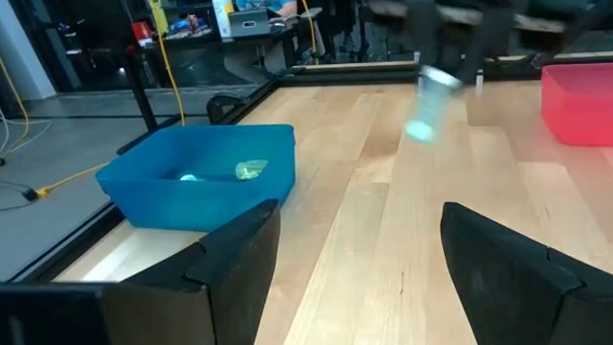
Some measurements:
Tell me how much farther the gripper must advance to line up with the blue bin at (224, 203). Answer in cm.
19.8 cm

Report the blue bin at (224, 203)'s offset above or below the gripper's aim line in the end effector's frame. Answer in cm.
Down 9.8 cm

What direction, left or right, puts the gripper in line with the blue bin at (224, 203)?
Left

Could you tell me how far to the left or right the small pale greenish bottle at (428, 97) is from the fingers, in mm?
Right 74 mm

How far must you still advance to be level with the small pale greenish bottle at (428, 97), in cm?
20.6 cm

